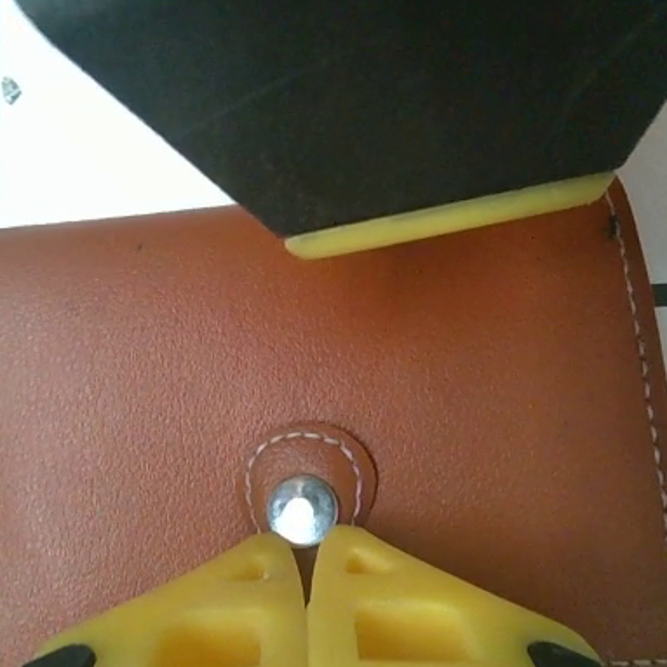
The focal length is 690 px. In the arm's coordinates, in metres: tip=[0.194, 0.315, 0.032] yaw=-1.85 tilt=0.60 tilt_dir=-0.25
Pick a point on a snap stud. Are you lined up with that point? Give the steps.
Snap stud: pixel (303, 507)
Where the gripper would land, going straight down: (307, 541)
Error right in the image ≈ 0.000 m
Error up in the image ≈ 0.008 m
Image right, in the arm's axes = (cos(yaw), sin(yaw)) = (cos(-1.85), sin(-1.85)) = (-0.276, -0.961)
Image up, in the arm's axes = (-sin(yaw), cos(yaw)) = (0.961, -0.276)
Move = error right · image right + error up · image up = 0.000 · (-0.276, -0.961) + 0.008 · (0.961, -0.276) = (0.008, -0.002) m
Target = tip + move = (0.194, 0.315) + (0.008, -0.002) = (0.202, 0.313) m
Length of the move = √(0.008² + (-0.002)²) = 0.008 m
Lined up (within 0.02 m)? 0.008 < 0.02, so yes
